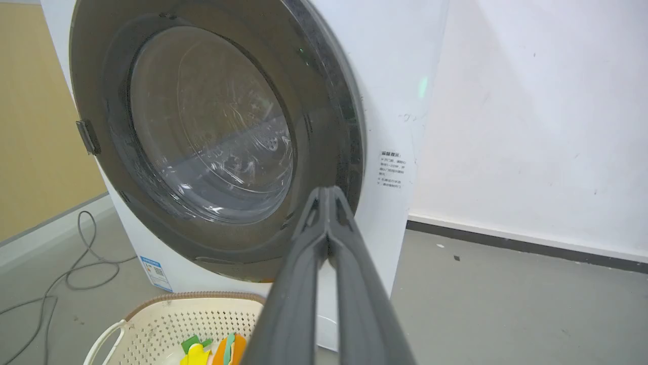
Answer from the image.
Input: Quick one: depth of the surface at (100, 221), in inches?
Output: approx. 38.5 inches
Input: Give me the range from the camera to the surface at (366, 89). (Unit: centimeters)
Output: approx. 27.0 centimeters
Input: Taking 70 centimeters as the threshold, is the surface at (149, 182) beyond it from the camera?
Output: no
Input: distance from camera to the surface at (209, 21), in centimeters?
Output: approx. 26.1 centimeters
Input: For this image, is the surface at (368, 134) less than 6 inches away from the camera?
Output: no
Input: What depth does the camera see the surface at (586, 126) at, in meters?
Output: approx. 0.628 meters
